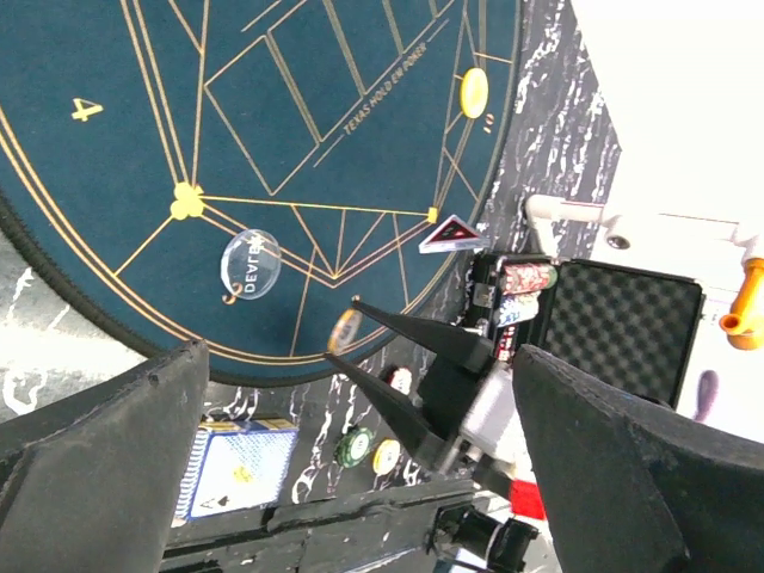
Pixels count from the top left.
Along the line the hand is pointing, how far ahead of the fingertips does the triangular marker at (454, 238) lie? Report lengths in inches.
around 12.2 in
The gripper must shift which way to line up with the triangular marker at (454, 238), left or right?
right
